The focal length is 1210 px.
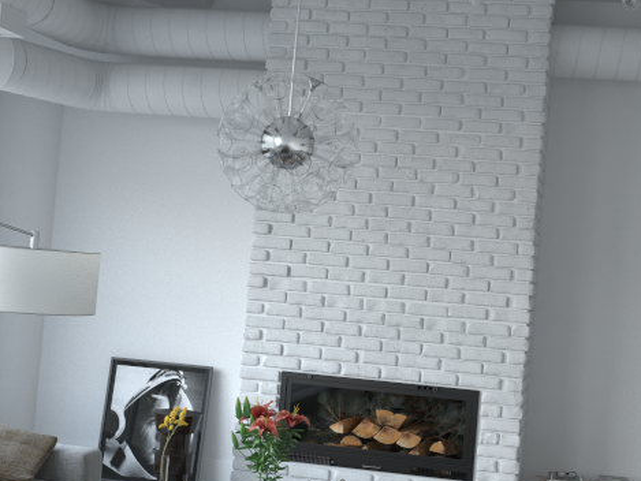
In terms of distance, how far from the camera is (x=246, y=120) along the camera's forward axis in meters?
4.59

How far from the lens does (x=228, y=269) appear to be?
25.6 feet

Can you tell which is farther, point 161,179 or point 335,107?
point 161,179

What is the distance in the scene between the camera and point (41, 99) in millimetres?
7312

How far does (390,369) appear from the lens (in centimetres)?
696

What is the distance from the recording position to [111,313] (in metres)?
7.99

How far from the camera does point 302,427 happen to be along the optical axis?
708 centimetres

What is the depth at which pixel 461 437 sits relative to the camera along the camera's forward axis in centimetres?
687

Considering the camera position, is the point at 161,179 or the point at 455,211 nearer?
the point at 455,211

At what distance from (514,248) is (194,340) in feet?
7.37

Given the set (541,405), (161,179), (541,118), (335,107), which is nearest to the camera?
(335,107)

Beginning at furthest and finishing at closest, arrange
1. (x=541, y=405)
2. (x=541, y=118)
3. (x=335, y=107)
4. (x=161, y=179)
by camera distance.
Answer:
(x=161, y=179) > (x=541, y=405) > (x=541, y=118) > (x=335, y=107)

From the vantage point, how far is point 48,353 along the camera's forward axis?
808 centimetres

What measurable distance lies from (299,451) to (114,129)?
2.51m

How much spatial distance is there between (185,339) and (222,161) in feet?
10.8

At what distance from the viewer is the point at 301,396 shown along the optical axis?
23.2ft

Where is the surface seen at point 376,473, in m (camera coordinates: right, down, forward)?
(0.32, 1.33, 6.97)

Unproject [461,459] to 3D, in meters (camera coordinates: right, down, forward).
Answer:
(0.80, 1.24, 6.86)

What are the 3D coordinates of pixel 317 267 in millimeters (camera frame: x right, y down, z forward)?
(-15, 154, 7088)

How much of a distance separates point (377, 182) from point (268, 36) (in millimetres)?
1101

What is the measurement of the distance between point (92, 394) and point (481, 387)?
267 cm

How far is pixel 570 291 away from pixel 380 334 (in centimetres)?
125
